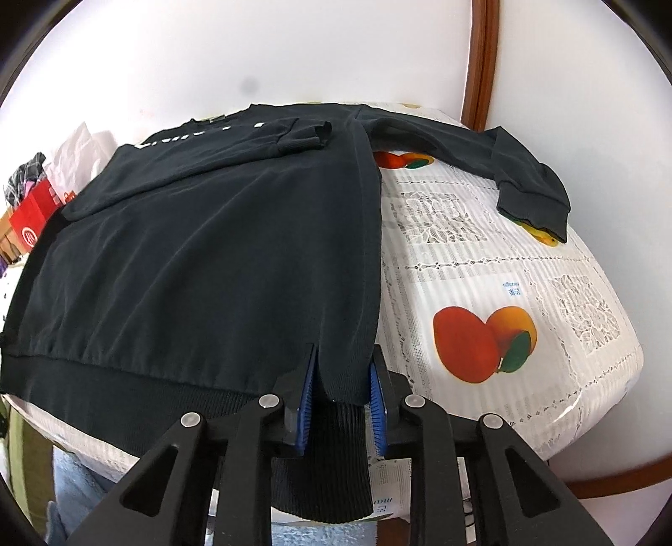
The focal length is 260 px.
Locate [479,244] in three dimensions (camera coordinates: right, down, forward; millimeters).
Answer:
(113, -32, 187)

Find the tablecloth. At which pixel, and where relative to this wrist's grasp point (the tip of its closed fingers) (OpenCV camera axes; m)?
[525, 286], offset (0.139, -0.035, 0.030)

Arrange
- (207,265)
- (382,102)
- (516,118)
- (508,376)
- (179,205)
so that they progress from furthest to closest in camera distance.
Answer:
1. (382,102)
2. (516,118)
3. (179,205)
4. (207,265)
5. (508,376)

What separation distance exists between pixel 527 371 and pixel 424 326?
2.90 inches

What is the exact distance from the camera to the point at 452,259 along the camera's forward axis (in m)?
0.177

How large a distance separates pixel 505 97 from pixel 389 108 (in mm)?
292

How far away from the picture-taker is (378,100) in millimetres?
515

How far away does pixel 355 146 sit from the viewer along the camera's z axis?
9.30 inches

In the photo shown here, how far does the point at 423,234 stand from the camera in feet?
0.638

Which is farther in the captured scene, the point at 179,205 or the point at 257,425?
the point at 179,205

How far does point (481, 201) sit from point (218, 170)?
0.300 meters

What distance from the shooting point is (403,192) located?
234 millimetres

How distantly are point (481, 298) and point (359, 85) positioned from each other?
1.929ft

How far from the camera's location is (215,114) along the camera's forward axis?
490mm

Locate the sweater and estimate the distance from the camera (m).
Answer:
[210, 252], 0.166 m

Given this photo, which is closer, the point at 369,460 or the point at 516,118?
the point at 369,460

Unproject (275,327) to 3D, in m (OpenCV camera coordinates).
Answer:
(-0.034, 0.023, 0.133)

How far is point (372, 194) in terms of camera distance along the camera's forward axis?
18.6cm

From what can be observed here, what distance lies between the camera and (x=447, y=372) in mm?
126
